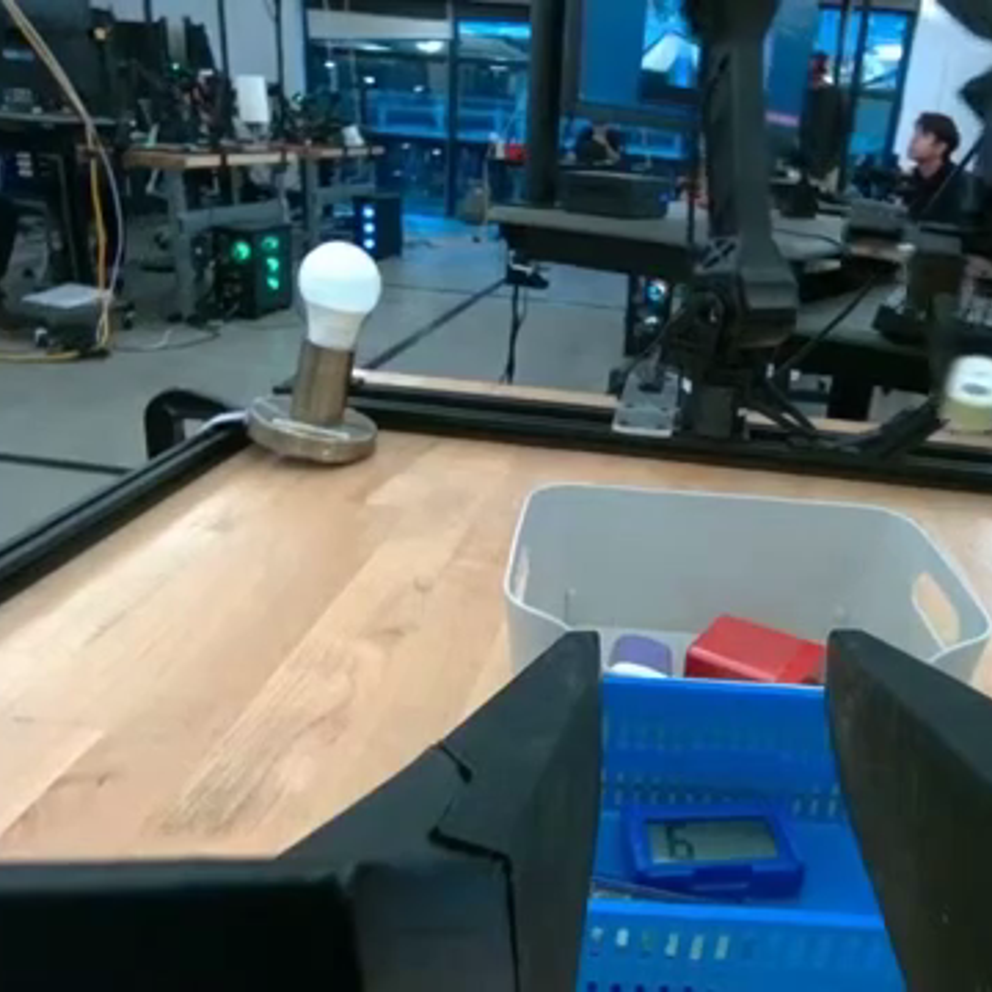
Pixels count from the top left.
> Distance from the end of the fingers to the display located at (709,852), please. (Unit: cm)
~22.9 cm
